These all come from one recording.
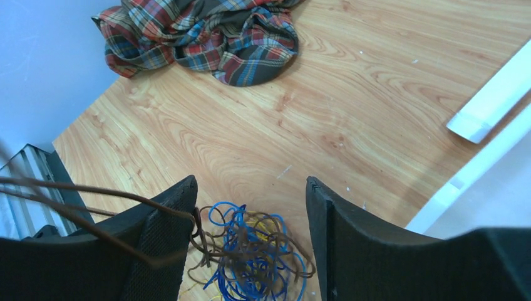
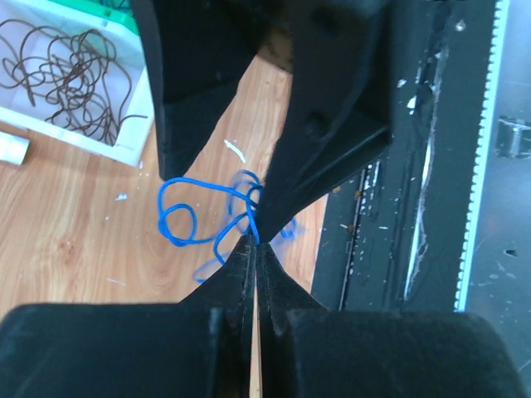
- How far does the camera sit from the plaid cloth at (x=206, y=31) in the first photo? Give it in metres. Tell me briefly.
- Close to 0.386 m.
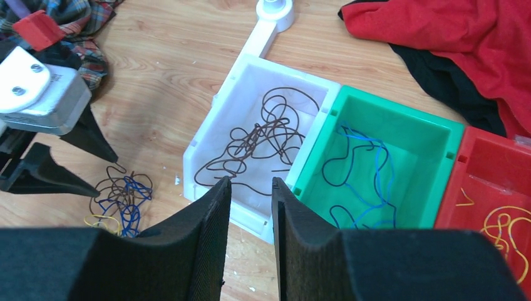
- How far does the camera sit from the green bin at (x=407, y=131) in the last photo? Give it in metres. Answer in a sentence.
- The depth is 0.287 m.
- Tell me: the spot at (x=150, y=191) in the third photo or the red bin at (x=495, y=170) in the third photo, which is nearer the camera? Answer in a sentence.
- The red bin at (x=495, y=170) in the third photo is closer.
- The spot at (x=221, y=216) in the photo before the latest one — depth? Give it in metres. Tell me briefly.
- About 0.396 m from the camera.
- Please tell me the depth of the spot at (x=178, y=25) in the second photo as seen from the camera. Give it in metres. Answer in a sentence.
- I'd estimate 0.133 m.
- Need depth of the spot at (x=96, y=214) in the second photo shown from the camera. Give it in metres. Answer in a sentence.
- I'd say 0.394 m.
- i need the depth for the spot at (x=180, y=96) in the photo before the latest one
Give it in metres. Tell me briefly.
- Around 0.155 m.
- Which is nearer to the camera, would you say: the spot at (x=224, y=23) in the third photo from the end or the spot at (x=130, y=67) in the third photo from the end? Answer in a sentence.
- The spot at (x=224, y=23) in the third photo from the end sits closer.
